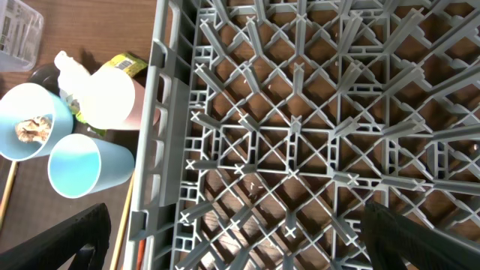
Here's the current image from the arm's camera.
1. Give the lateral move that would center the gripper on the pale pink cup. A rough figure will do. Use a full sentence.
The lateral offset of the pale pink cup from the gripper fingertips is 15 centimetres left.
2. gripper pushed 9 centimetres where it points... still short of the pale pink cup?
Yes
